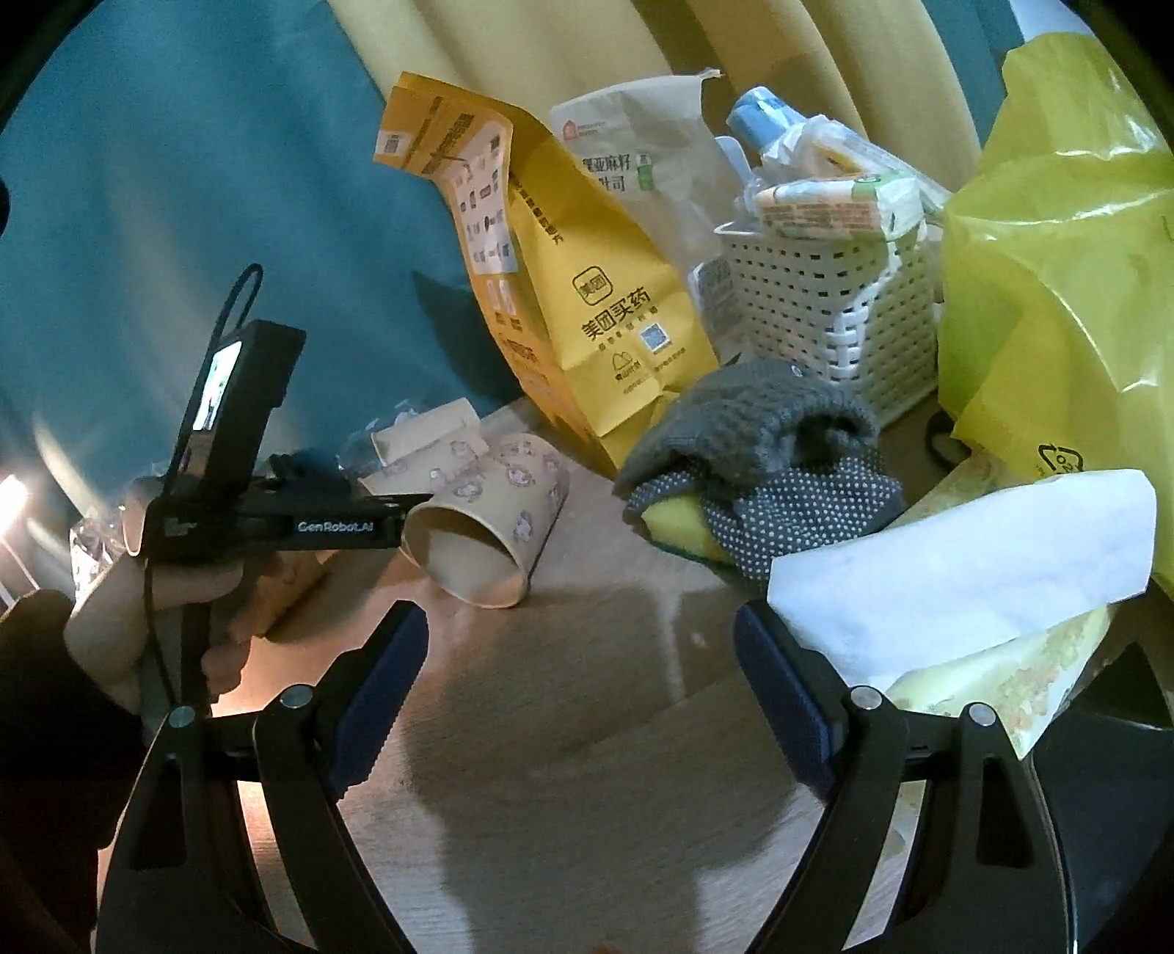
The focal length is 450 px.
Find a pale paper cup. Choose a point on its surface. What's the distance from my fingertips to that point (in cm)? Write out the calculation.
Where the fingertips would meet: pixel (583, 605), depth ≈ 12.9 cm
Pale paper cup: pixel (462, 555), depth ≈ 25.7 cm
Forward = object depth - fingertip depth = 25.7 - 12.9 = 12.8 cm
Right of the fingertips ≈ -7.0 cm
Down from the fingertips ≈ 0.7 cm
Total distance = sqrt(forward^2 + right^2 + down^2) = sqrt(12.8^2 + (-7.0)^2 + 0.7^2) = 14.6 cm
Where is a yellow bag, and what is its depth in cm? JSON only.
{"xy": [596, 329], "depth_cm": 22.8}
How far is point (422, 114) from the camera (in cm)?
15.3
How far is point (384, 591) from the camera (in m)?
0.286
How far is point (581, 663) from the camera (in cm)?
18.9
